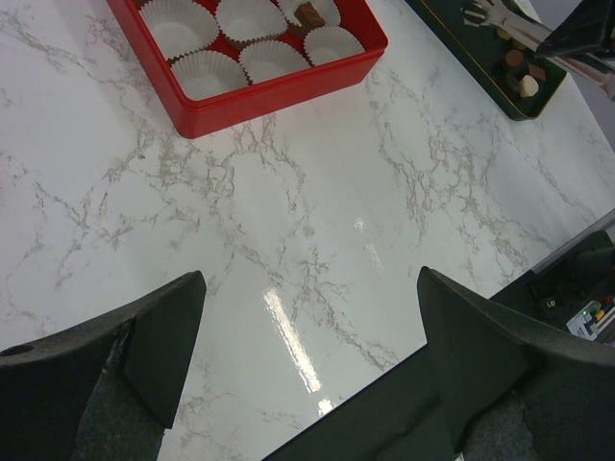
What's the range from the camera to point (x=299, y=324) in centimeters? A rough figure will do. 37
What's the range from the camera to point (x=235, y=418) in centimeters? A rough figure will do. 33
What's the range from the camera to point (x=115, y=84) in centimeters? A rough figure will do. 36
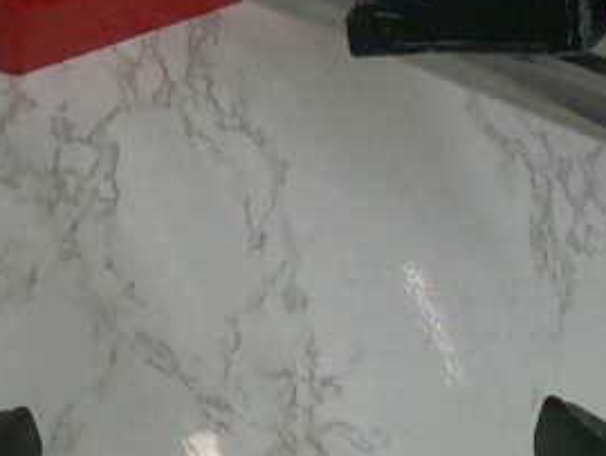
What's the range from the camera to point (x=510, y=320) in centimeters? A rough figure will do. 43
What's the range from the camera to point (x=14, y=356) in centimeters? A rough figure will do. 34
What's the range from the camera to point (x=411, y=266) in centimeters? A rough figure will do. 41
